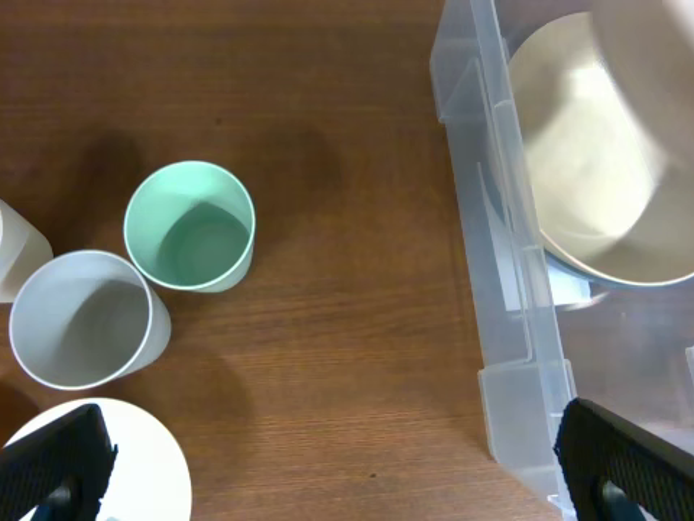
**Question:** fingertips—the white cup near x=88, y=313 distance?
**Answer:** The gap is 28.6 centimeters.

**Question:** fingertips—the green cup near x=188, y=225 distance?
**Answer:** The gap is 28.2 centimeters.

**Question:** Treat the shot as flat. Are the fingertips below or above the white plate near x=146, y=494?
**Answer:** In the shot, the fingertips are above the white plate near x=146, y=494.

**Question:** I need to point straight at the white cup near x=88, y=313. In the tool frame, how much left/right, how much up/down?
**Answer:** Go 17.4 centimeters left and 10.2 centimeters down.

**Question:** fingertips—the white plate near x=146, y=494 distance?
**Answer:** The gap is 27.2 centimeters.

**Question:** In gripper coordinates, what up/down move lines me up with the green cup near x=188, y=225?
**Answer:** It's 5.6 centimeters down.

